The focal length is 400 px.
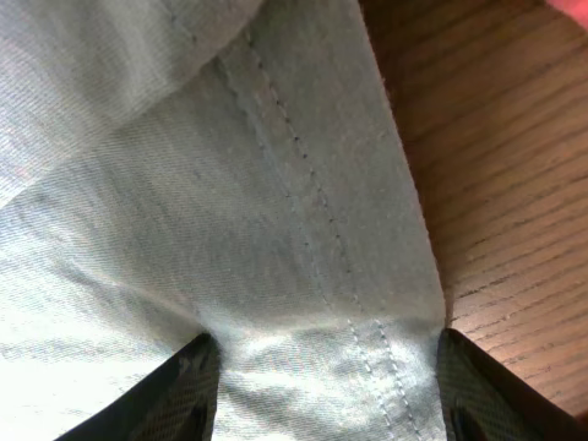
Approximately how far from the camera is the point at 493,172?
7.5 cm

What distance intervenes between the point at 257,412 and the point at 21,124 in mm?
82

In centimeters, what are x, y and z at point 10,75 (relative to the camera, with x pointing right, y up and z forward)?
(-4.6, 2.4, 6.8)

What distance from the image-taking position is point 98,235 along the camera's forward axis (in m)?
0.081

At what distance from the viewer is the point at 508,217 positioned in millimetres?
78

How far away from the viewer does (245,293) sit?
8.5 centimetres

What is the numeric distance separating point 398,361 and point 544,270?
1.54 inches

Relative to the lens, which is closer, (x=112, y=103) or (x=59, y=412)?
(x=112, y=103)

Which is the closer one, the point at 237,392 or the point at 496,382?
the point at 496,382

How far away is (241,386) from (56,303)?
0.151 ft

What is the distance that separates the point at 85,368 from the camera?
9.9cm

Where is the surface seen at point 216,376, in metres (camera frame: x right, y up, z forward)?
(-0.018, -0.037, 0.096)

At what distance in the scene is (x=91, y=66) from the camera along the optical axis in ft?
0.220

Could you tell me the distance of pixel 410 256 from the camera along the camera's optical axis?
82mm

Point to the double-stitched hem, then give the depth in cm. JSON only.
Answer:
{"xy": [328, 246], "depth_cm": 8.1}

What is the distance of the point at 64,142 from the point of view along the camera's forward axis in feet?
0.242

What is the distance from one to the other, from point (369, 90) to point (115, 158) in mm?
48

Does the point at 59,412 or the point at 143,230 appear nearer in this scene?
the point at 143,230
